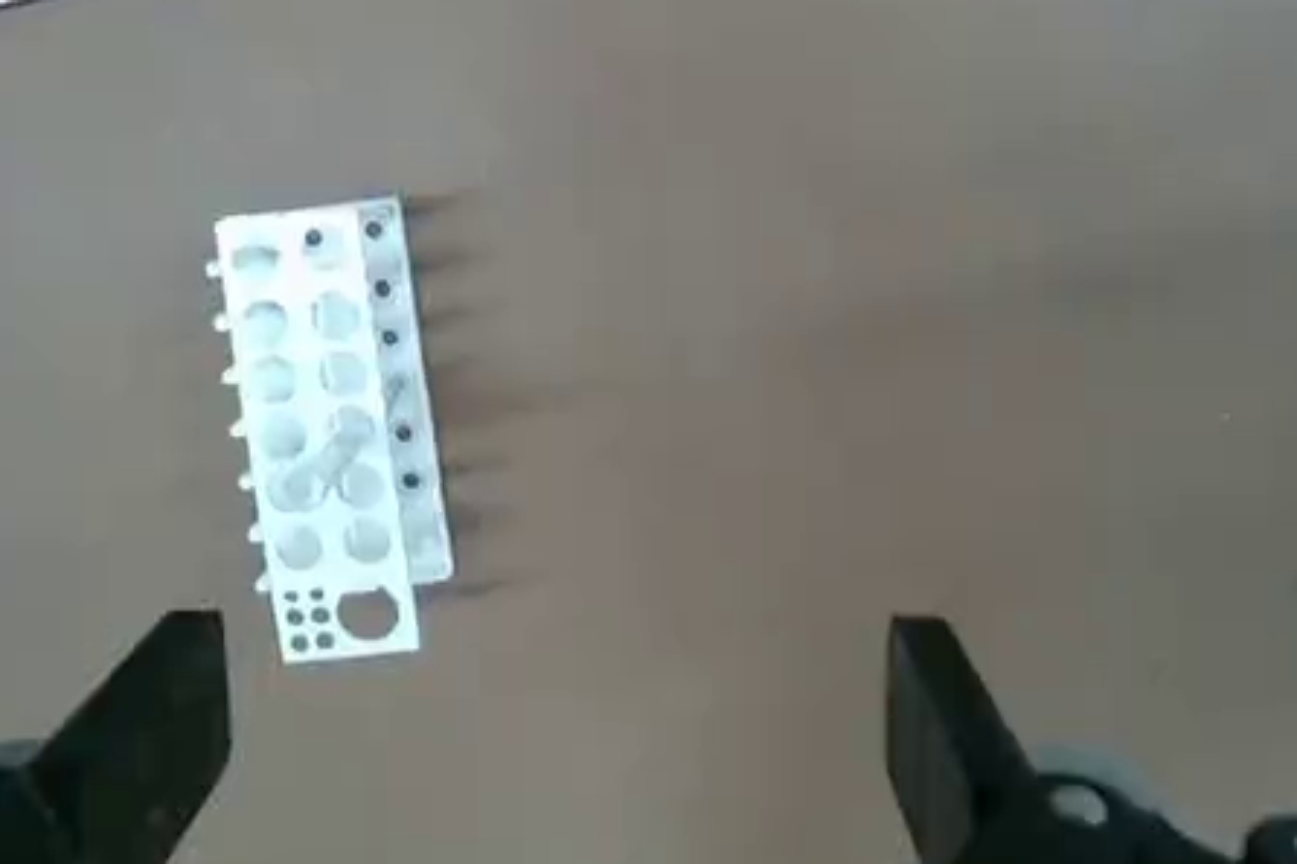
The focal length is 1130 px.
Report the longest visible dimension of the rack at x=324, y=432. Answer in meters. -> around 0.219 m
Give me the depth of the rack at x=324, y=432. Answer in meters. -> around 0.549 m
